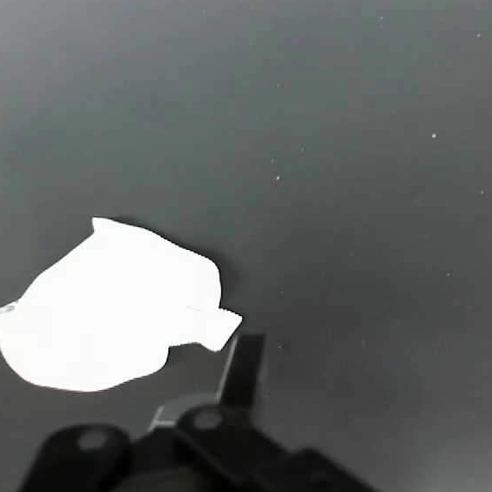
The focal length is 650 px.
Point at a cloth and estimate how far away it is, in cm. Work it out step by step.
Location: (108, 307)
Edge pixels: (87, 239), (136, 377)
Size in the image = √((136 - 87)² + (377 - 239)²) = 146 px
Actual size ≈ 11.7 cm
Depth = focal length × actual size / size in the image = 650 × 11.7 / 146 = 52.1 cm
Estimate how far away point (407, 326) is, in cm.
55.1
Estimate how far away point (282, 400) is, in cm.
57.8
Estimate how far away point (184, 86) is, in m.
0.463
